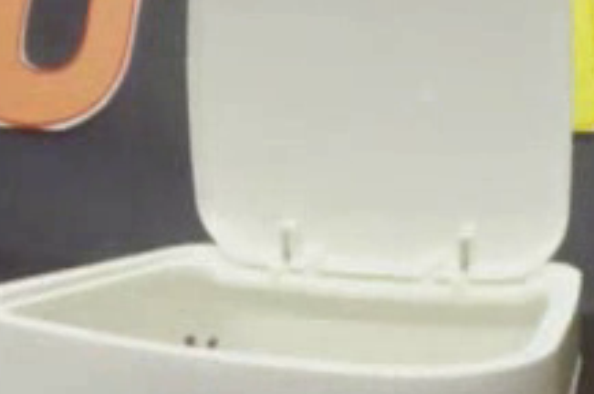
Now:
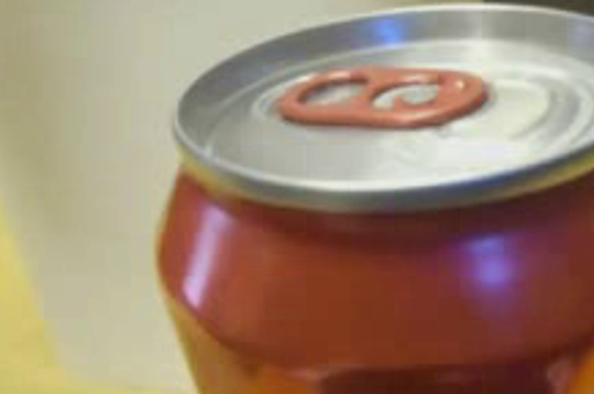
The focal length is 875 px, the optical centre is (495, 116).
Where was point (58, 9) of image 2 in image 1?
out of view
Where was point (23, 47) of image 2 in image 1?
out of view
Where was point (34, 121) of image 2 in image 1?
out of view
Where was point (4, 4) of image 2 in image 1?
out of view
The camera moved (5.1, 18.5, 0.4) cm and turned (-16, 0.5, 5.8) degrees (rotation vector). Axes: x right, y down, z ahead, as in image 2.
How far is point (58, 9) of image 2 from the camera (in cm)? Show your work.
Match in image 1: out of view, so can't triangulate
Depth ≈ 28.5 cm
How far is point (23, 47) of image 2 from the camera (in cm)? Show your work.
Match in image 1: out of view, so can't triangulate
Depth ≈ 29.2 cm
